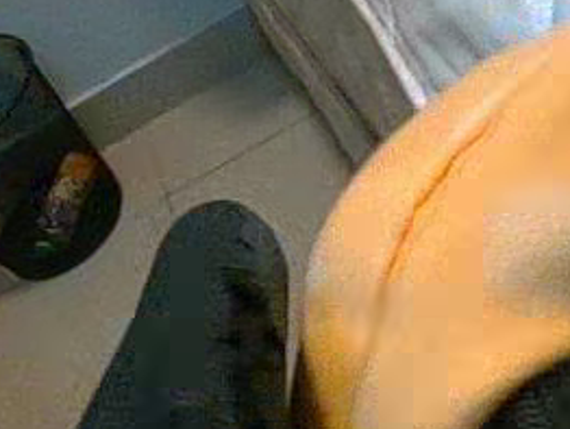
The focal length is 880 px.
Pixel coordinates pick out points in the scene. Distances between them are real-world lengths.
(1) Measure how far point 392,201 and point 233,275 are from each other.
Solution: ~15 millimeters.
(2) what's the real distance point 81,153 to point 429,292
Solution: ~1120 millimeters.
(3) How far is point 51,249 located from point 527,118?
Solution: ~1133 millimeters.
